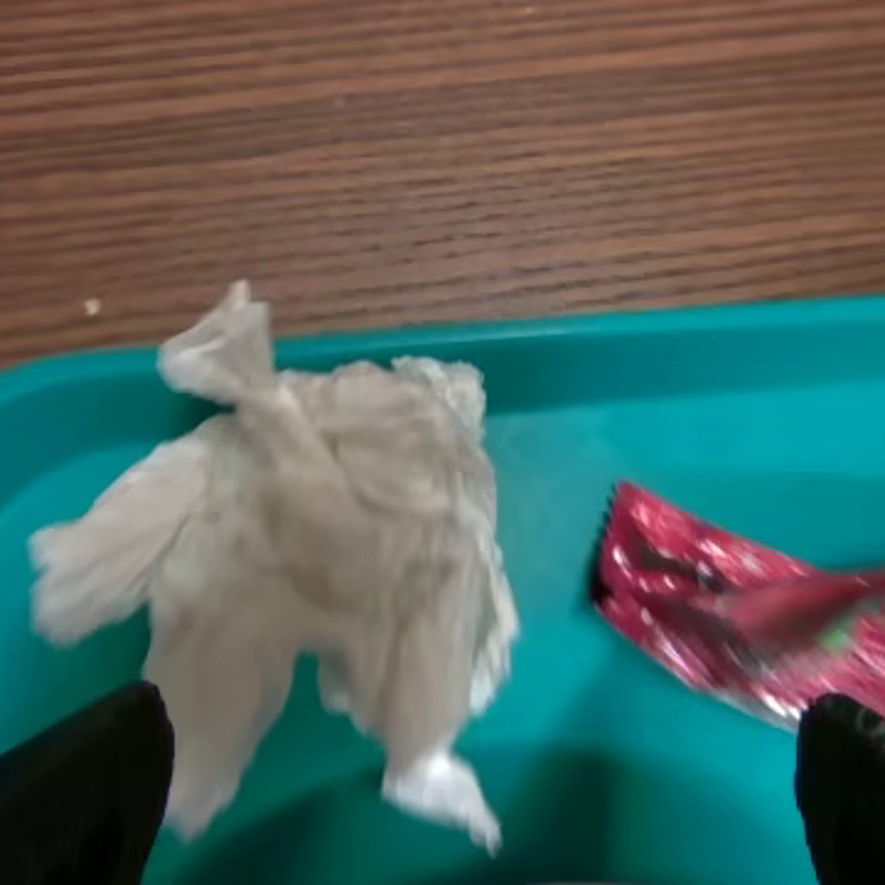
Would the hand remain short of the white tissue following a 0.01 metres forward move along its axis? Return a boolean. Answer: True
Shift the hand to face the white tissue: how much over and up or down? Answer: Left: 0.029 metres and up: 0.007 metres.
